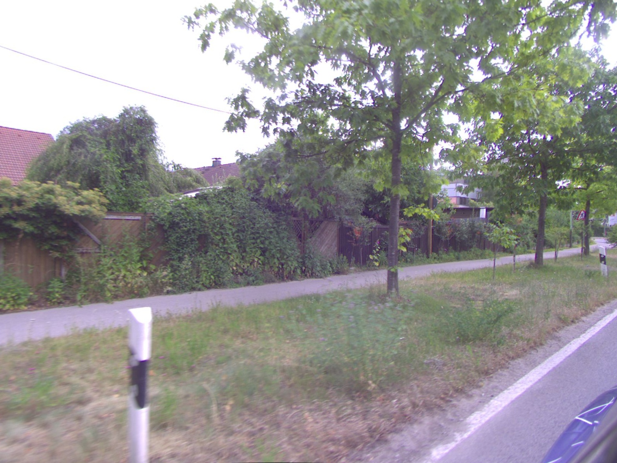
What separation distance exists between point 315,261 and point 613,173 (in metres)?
10.9

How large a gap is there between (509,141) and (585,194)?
724 cm

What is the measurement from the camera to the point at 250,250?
11.6 m

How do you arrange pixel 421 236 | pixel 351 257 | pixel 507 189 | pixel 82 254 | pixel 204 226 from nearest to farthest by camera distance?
pixel 82 254, pixel 204 226, pixel 507 189, pixel 351 257, pixel 421 236

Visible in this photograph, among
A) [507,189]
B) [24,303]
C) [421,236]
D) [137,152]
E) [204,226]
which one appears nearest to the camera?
[24,303]

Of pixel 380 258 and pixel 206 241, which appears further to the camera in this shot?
pixel 380 258

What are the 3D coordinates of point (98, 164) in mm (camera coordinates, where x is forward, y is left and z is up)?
(10485, 5994, 1852)

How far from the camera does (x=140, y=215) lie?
31.0 feet

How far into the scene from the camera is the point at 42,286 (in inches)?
301

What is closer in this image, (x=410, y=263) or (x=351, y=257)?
(x=351, y=257)

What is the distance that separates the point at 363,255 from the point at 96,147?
10384mm

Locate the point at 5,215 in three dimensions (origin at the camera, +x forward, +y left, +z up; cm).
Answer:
(730, 612, 31)

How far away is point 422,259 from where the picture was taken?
1780 centimetres

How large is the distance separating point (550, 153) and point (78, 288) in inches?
662

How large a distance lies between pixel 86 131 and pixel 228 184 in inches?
179

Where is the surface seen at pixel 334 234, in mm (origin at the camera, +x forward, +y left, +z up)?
(14525, -941, -85)

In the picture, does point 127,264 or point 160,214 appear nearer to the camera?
point 127,264

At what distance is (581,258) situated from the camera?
17.0m

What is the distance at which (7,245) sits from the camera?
7.46 metres

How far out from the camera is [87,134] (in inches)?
431

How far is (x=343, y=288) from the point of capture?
8.95 metres

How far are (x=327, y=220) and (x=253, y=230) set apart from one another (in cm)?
347

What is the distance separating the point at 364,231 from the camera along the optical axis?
15.3 meters
